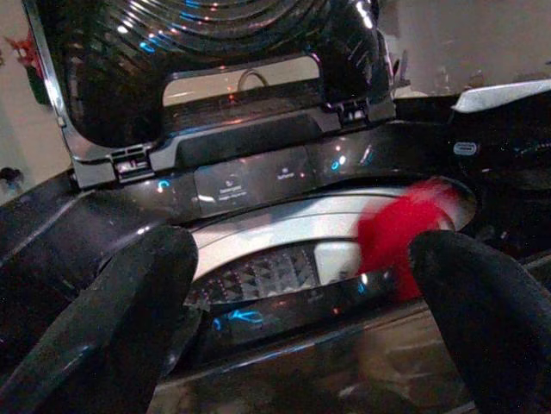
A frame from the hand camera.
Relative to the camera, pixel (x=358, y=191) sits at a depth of 537 mm.
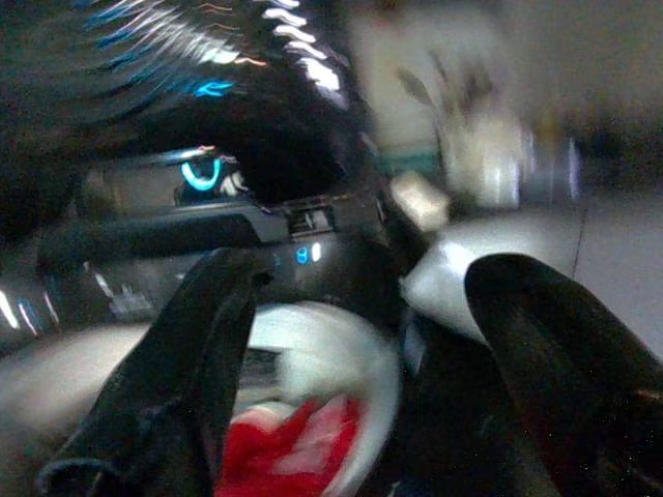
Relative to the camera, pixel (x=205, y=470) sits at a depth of 65 mm.
